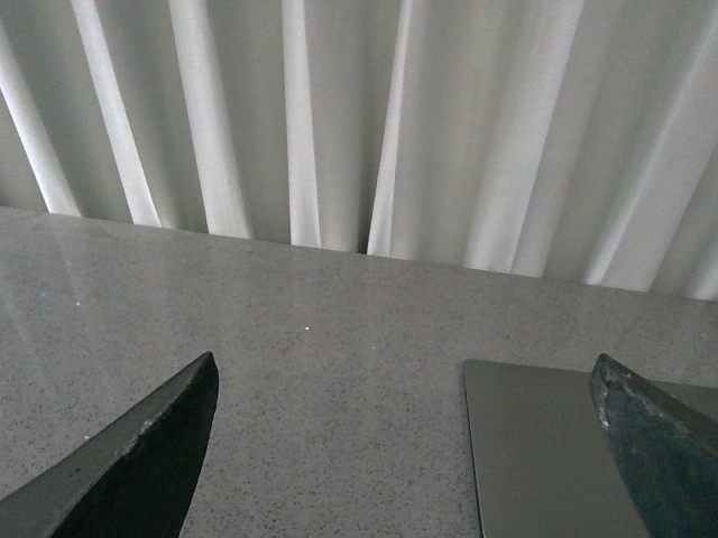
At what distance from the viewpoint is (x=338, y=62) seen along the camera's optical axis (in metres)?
0.572

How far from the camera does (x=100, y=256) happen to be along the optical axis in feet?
2.299

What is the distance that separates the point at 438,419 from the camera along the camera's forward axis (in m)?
0.446

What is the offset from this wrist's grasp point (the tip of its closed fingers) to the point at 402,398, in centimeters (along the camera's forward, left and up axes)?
(36.8, -3.8, -10.7)

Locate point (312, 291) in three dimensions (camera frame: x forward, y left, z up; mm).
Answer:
(636, 64, -23)

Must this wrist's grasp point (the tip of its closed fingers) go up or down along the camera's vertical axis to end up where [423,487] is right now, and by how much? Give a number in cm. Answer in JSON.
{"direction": "down", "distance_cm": 15.9}

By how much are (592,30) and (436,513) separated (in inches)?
20.67

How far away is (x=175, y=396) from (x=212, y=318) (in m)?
0.516

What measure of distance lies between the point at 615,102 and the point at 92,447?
0.654 metres

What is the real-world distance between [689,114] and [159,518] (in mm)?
662

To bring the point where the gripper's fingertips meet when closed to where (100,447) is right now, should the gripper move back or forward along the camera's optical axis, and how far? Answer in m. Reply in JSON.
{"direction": "back", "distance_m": 0.033}

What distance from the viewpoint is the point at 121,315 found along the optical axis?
573mm

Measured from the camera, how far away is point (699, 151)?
0.550 meters

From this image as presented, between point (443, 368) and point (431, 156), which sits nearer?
point (443, 368)

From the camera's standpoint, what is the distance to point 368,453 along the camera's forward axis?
409 millimetres

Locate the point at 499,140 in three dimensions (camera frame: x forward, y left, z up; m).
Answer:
(0.603, -0.192, 0.183)

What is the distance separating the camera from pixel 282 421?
43.6cm

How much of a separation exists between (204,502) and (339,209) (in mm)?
455

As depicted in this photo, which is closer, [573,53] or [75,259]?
[573,53]

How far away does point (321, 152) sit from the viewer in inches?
25.05

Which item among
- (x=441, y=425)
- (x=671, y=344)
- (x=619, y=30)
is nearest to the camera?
(x=441, y=425)

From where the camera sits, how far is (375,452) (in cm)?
41.0

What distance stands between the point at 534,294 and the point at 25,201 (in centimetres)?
92.4

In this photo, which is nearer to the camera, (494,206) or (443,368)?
(443,368)

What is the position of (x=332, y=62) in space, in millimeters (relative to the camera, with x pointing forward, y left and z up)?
(570, 32, 274)

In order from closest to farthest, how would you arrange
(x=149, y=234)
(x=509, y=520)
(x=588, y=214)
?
(x=509, y=520) < (x=588, y=214) < (x=149, y=234)

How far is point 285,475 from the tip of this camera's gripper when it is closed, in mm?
330
